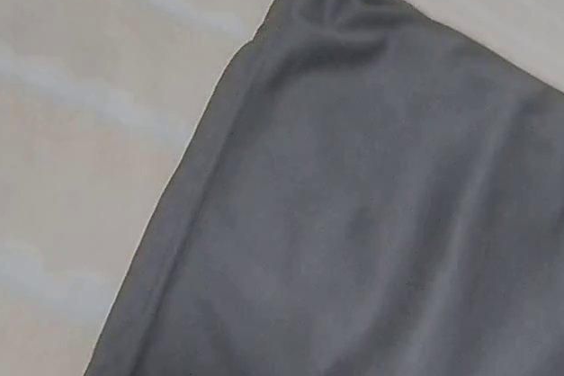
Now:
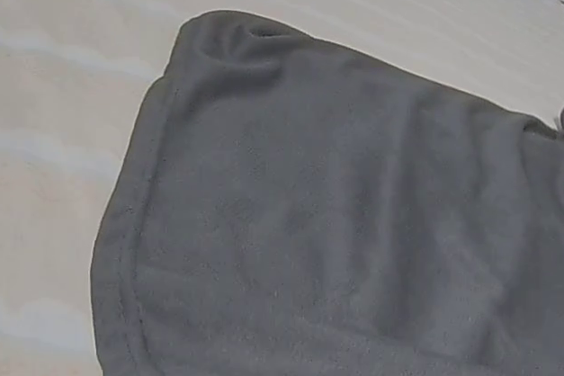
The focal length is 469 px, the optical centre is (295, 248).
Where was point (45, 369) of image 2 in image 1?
[75, 339]
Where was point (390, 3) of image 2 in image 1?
out of view
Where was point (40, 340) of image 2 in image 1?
[75, 309]
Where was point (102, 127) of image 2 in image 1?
[178, 87]
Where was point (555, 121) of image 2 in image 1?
out of view
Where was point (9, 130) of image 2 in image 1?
[82, 79]
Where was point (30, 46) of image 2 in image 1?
out of view
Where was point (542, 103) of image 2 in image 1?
out of view
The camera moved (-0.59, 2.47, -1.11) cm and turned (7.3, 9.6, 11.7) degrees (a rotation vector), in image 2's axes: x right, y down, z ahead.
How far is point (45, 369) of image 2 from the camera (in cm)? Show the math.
Same point in image 1: (75, 339)
Lens distortion: too large to triangulate
Depth ≈ 13.4 cm
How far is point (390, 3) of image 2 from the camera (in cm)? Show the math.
Same point in image 1: out of view, so can't triangulate
Depth ≈ 47.0 cm
